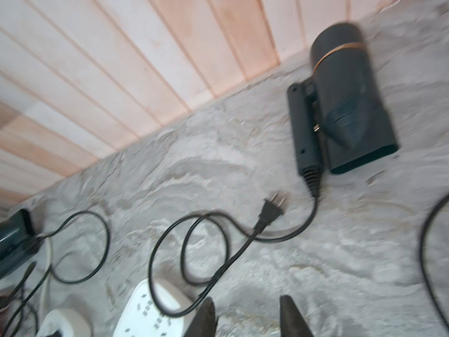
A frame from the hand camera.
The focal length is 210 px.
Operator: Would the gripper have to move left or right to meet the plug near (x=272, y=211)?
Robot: To grasp the plug near (x=272, y=211), the jaws have to slide right.
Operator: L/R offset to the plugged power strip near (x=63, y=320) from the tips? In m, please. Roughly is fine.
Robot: The left/right gap between the gripper fingers and the plugged power strip near (x=63, y=320) measures 0.29 meters to the left.
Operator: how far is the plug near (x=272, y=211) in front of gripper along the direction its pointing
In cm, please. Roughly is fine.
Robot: The approach-axis offset between the TCP and the plug near (x=272, y=211) is 16 centimeters.
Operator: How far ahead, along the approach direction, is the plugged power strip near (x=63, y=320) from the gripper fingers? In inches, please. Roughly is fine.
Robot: To be level with the plugged power strip near (x=63, y=320), the gripper must still advance 6 inches.
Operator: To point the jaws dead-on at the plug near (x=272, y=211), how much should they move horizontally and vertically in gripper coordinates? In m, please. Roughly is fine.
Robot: The alignment correction needed for the plug near (x=272, y=211) in the end effector's frame is 0.03 meters to the right and 0.05 meters down.
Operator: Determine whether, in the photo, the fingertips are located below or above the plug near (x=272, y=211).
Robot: In the photo, the fingertips are below the plug near (x=272, y=211).
